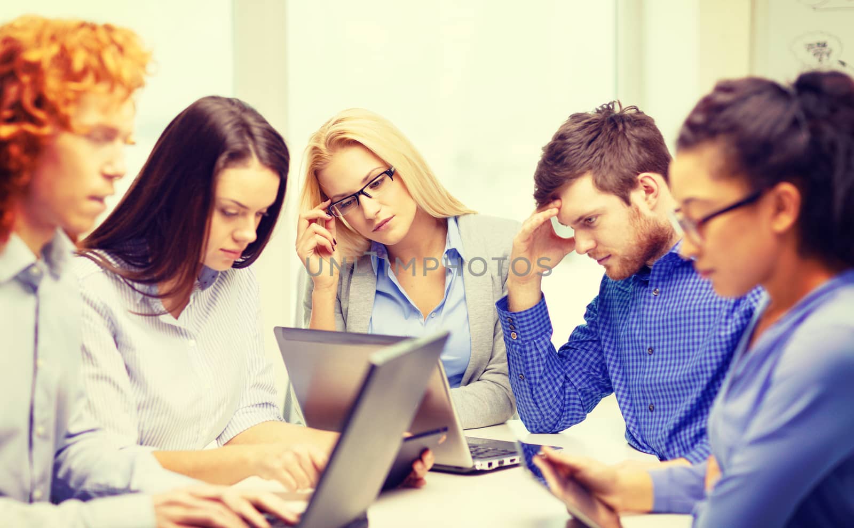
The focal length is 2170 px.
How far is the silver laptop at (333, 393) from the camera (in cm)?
294.6
